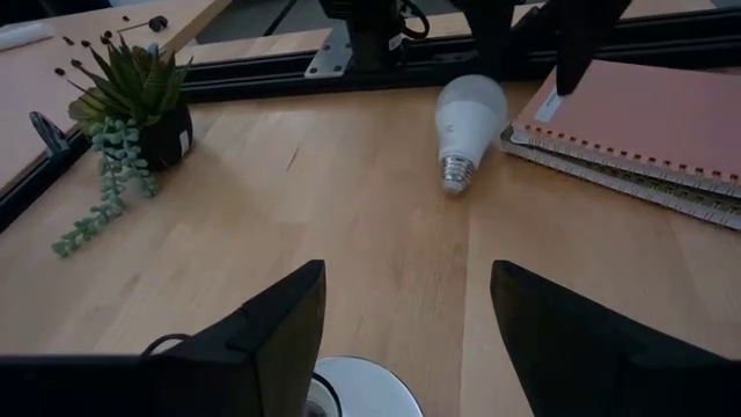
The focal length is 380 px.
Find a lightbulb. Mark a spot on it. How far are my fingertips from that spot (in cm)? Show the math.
Where the fingertips would meet: at (408, 277), depth: about 11.0 cm
Lightbulb: at (471, 102), depth: about 29.5 cm
Ahead = object depth - fingertip depth = 29.5 - 11.0 = 18.5 cm
Right of the fingertips: about 6.7 cm
Down from the fingertips: about -10.5 cm
Distance = sqrt(ahead^2 + right^2 + down^2) = sqrt(18.5^2 + 6.7^2 + (-10.5)^2) = 22.3 cm
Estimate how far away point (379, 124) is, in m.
0.377
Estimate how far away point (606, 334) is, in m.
0.064
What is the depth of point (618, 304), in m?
0.215
